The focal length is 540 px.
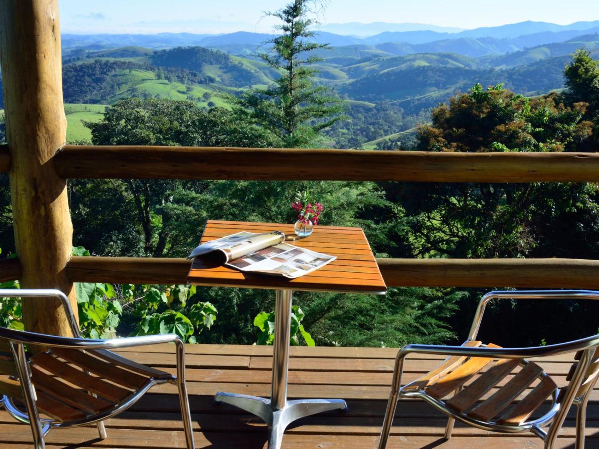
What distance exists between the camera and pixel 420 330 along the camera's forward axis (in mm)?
10459

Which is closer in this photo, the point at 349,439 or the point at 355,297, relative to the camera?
the point at 349,439

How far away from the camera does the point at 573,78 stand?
1634 centimetres

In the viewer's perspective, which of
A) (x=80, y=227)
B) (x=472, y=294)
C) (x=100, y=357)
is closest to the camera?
(x=100, y=357)

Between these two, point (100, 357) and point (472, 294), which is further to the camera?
point (472, 294)

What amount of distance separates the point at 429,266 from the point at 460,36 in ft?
209

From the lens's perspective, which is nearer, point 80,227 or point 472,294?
point 472,294

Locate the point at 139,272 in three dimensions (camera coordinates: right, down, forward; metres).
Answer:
(-0.66, 0.20, 2.20)

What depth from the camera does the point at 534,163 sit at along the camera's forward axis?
2209mm

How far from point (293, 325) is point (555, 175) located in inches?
51.5

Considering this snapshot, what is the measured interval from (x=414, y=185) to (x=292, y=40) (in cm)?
500

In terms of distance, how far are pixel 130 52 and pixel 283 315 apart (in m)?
53.3

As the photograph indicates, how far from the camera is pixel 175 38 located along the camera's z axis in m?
53.6

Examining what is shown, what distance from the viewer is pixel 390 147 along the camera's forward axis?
20.5m

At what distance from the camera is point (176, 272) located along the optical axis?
2.18 m

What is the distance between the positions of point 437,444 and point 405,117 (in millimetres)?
30724

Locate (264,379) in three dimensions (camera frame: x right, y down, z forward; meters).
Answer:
(-0.14, 0.61, 2.12)

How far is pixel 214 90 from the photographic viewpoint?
36.6 m

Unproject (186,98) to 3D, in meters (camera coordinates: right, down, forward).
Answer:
(-7.86, -8.74, 36.96)

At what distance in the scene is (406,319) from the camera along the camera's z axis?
9.69m

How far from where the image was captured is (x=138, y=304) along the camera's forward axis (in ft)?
10.8

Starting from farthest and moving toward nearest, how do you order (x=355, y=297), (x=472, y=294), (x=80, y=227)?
(x=80, y=227) > (x=472, y=294) > (x=355, y=297)

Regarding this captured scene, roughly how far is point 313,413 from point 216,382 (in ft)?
1.39
